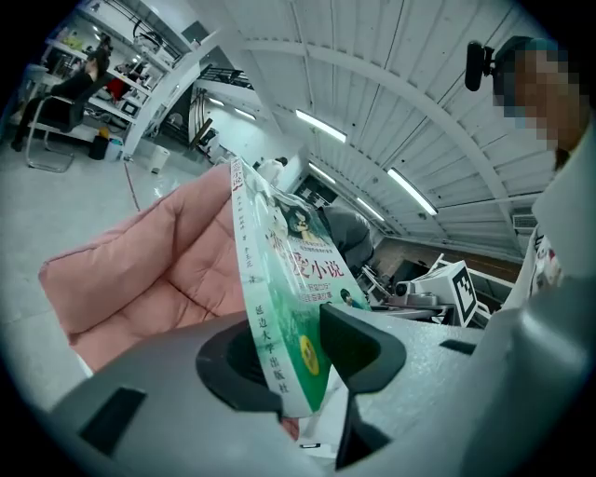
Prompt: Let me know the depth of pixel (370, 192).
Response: The camera is 413.9 centimeters from pixel (370, 192).

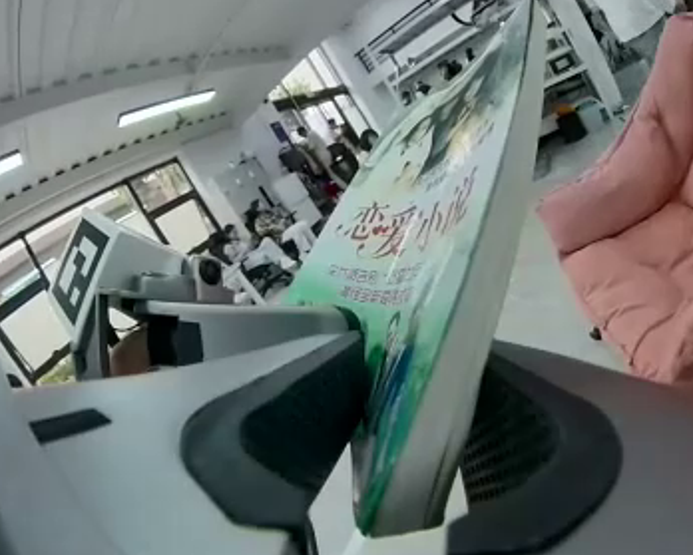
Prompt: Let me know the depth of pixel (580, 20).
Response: The camera is 157.8 centimeters from pixel (580, 20).

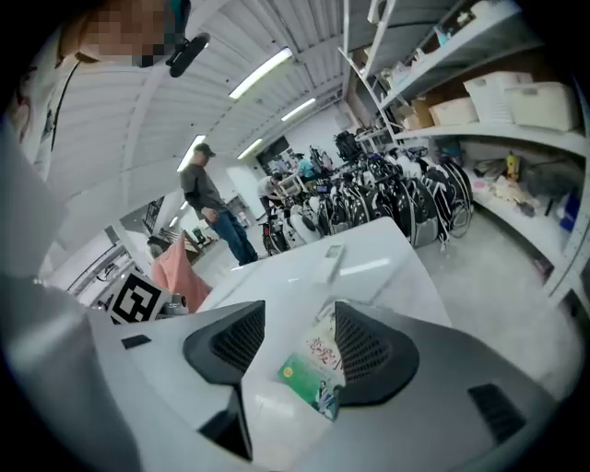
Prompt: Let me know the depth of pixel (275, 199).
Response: The camera is 288.6 centimeters from pixel (275, 199).

